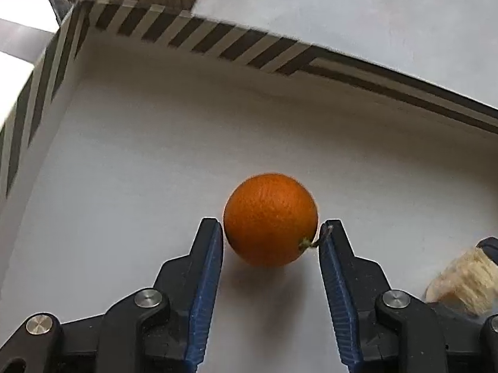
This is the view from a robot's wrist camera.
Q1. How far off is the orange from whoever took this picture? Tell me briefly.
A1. Maybe 10.8 cm.

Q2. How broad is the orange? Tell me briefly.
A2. Maybe 3.1 cm.

